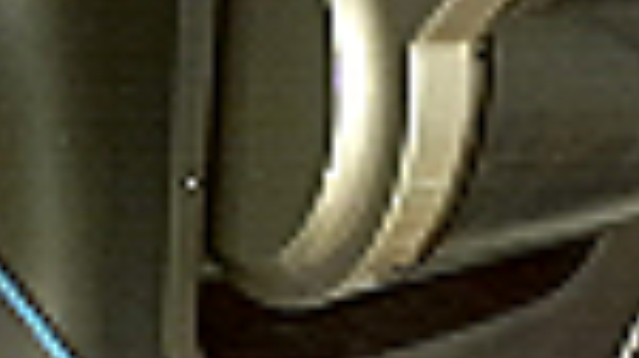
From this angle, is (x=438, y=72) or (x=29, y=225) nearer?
(x=438, y=72)

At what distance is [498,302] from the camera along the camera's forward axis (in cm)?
31.8

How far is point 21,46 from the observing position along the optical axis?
0.196m

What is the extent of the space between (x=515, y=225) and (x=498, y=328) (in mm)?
117

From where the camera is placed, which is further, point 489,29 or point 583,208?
point 583,208

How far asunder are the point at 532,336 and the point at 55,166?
0.825ft

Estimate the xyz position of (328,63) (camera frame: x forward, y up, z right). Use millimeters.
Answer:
(169, 25, 1)

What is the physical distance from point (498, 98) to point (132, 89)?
9.1 centimetres

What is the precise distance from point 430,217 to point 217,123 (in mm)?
63

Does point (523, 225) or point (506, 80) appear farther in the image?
point (523, 225)

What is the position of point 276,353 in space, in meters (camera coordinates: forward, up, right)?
(0.260, -0.060, -0.015)

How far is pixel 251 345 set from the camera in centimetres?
25.9

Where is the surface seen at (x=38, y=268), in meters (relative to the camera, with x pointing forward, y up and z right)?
(0.212, -0.026, -0.081)

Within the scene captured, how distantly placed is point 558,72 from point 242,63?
7.4cm

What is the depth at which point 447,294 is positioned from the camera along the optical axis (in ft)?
1.045

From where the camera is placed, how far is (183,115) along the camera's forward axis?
0.194 meters

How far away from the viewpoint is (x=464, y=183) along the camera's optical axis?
0.178 metres

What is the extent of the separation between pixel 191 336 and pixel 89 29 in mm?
91

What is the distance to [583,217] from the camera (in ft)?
0.751

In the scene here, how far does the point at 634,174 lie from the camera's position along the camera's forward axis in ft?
0.737

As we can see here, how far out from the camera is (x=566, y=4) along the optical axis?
0.184 meters
